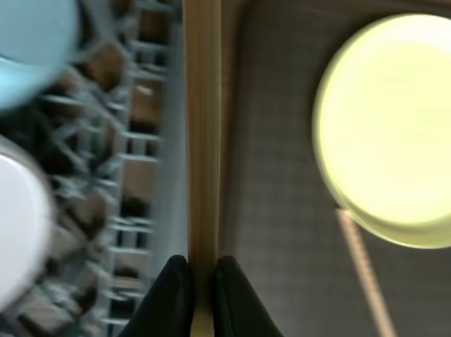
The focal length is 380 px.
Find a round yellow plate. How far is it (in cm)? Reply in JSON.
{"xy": [423, 130], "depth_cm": 31.5}
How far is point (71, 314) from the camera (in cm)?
27.1
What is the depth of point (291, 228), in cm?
30.1
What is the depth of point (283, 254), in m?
0.30
